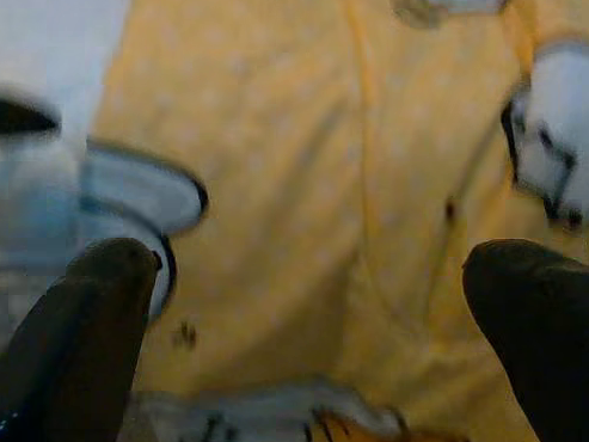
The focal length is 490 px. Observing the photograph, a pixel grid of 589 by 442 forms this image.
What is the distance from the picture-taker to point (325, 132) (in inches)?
11.50

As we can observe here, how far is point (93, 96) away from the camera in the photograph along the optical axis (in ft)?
1.111

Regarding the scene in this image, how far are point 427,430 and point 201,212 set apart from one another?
0.789 feet

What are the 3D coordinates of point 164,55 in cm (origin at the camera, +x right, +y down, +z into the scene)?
(-8.3, -10.5, 30.4)

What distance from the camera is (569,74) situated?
0.283m

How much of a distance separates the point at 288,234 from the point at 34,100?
0.703 ft

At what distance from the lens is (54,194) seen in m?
0.319

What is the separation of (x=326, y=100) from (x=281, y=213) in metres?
0.074

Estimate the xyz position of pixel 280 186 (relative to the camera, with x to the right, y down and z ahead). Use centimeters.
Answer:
(-0.9, -2.0, 29.5)

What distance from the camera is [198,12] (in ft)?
1.032

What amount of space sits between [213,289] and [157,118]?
0.115 meters

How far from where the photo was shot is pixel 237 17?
1.029ft

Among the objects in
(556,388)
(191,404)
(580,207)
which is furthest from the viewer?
(191,404)

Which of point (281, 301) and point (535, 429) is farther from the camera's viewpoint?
point (281, 301)

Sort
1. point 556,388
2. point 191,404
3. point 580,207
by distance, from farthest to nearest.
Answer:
1. point 191,404
2. point 580,207
3. point 556,388

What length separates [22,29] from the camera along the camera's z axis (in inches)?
16.01

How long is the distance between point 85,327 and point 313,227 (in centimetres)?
23.7

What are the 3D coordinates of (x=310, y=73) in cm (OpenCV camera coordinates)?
(0.9, -9.1, 29.7)

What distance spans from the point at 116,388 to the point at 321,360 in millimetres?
286

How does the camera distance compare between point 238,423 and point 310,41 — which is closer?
point 310,41

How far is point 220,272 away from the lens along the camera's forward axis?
310 mm

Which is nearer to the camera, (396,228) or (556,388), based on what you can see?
(556,388)

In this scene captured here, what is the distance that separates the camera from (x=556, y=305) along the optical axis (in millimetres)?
75
